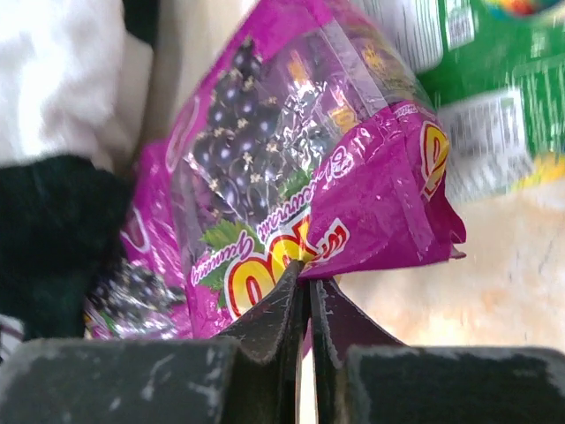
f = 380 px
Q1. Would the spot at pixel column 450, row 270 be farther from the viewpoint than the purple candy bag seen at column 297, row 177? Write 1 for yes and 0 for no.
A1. 1

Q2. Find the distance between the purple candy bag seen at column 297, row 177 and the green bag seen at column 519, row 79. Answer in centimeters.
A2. 9.8 centimeters.

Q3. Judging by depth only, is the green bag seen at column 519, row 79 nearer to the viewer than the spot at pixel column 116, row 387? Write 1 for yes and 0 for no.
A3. 0

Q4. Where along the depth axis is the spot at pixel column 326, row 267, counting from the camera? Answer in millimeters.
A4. 122 millimeters.

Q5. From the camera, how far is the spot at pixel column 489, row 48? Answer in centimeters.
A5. 14.9 centimeters.

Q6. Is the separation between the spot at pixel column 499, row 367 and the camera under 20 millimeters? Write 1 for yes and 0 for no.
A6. 0

